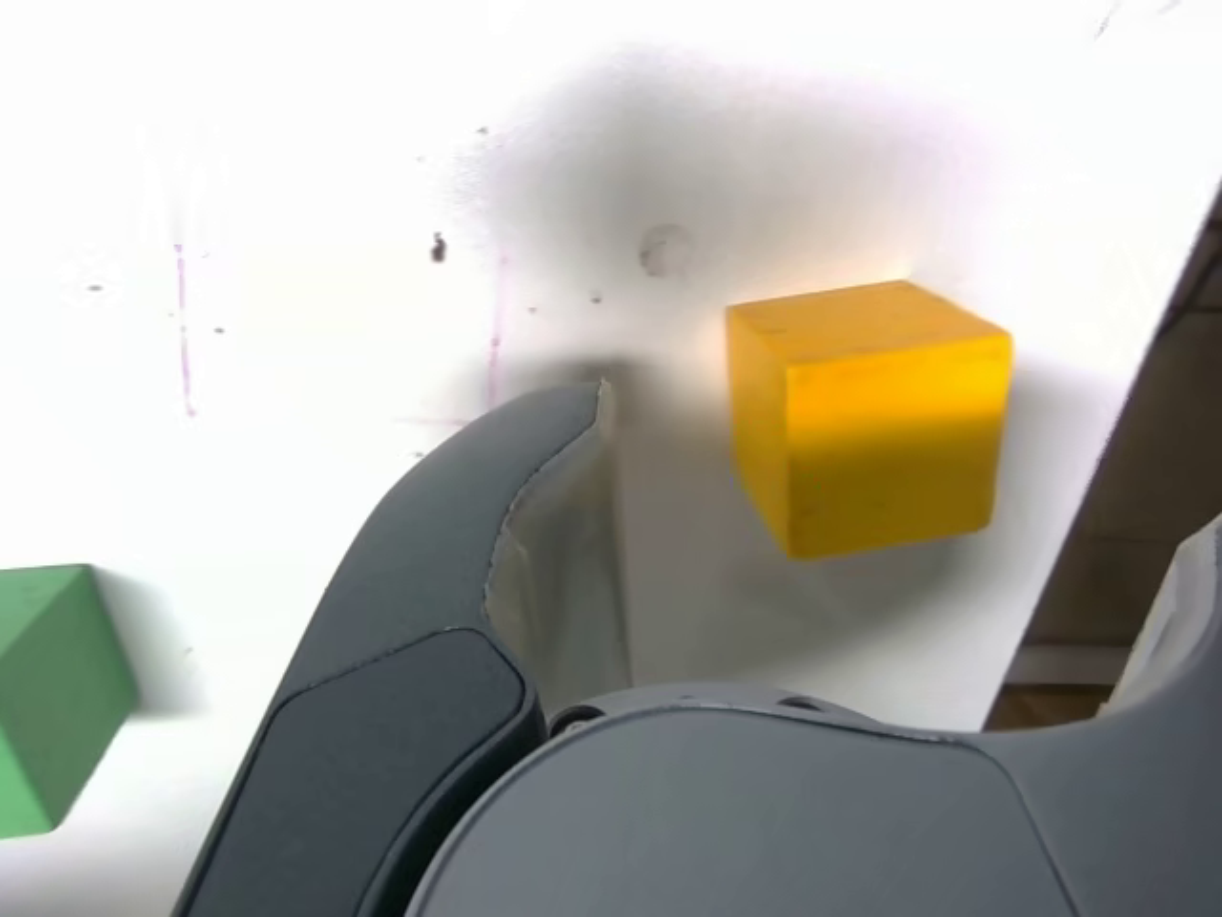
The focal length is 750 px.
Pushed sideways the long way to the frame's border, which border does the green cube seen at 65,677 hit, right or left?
Right

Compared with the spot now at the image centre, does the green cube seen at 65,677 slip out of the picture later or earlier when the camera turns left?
Later

